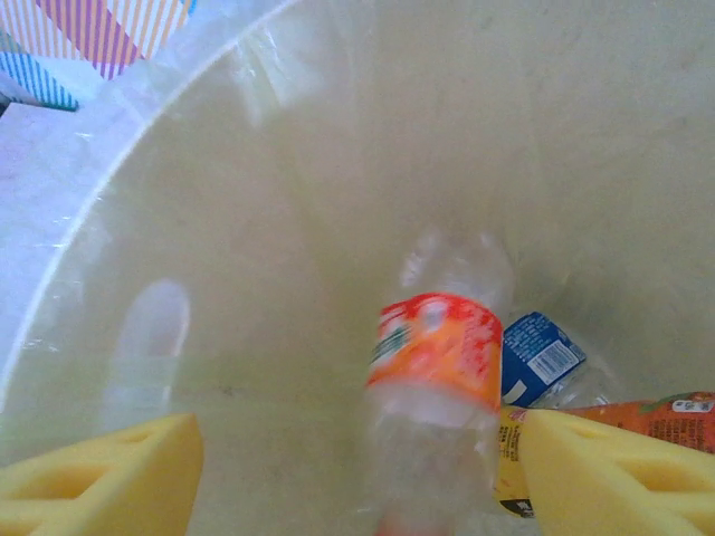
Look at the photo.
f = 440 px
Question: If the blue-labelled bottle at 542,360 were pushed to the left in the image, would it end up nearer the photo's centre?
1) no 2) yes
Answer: 2)

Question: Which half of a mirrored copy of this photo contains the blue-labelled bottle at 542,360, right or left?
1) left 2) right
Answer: 1)

